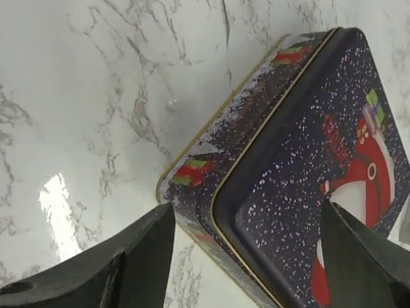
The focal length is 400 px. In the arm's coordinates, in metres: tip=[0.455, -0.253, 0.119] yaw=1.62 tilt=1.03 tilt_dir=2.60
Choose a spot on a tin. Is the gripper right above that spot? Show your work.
Tin: pixel (316, 160)
Spot straight below the gripper: (119, 182)
Offset right in the image ≈ 0.095 m
Offset up in the image ≈ 0.011 m
Image right, in the arm's axes = (cos(yaw), sin(yaw)) = (cos(1.62), sin(1.62)) = (-0.049, 0.999)
Image up, in the arm's axes = (-sin(yaw), cos(yaw)) = (-0.999, -0.049)
Move = offset right × image right + offset up × image up = 0.095 × (-0.049, 0.999) + 0.011 × (-0.999, -0.049) = (-0.016, 0.094) m
Target = tip + move = (0.455, -0.253) + (-0.016, 0.094) = (0.439, -0.159) m
Length of the move = √((-0.016)² + 0.094²) = 0.095 m
Lined up (within 0.02 m)? 0.095 ≥ 0.02, so no
